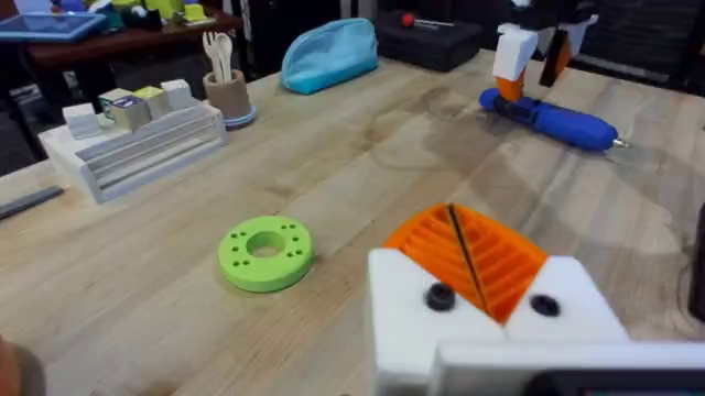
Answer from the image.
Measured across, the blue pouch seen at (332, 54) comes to 0.10 m.
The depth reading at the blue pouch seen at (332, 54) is 0.72 m.
